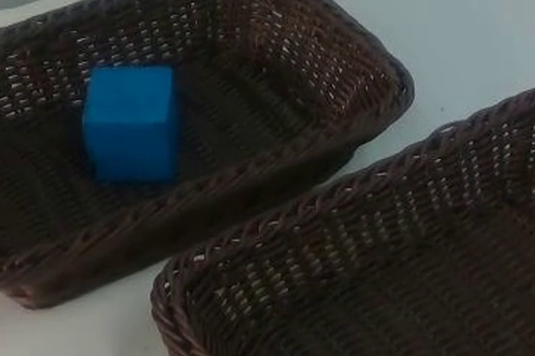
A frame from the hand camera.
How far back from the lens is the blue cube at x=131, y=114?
Approximately 51.7 centimeters.
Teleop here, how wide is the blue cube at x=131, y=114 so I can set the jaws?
Just about 5.3 centimeters.
